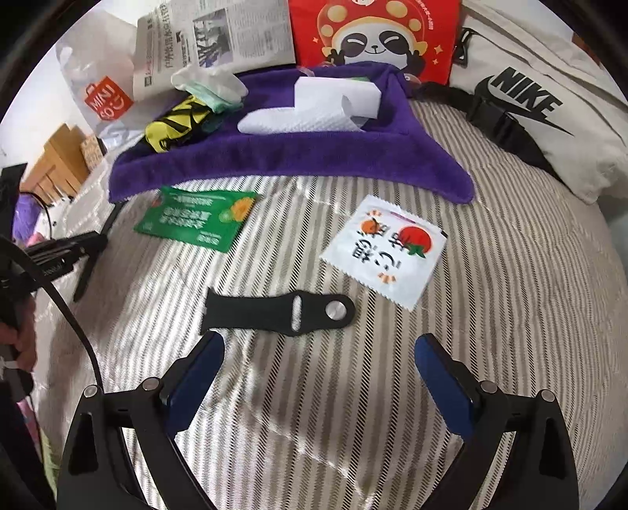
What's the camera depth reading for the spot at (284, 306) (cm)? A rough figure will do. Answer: 14 centimeters
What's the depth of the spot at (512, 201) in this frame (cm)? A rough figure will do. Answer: 16 centimeters
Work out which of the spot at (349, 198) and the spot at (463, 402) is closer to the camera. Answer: the spot at (463, 402)
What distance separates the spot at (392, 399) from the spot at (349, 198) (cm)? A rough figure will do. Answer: 14 centimeters
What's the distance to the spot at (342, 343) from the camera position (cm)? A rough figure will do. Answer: 12 centimeters
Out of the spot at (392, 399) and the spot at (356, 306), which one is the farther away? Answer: the spot at (356, 306)
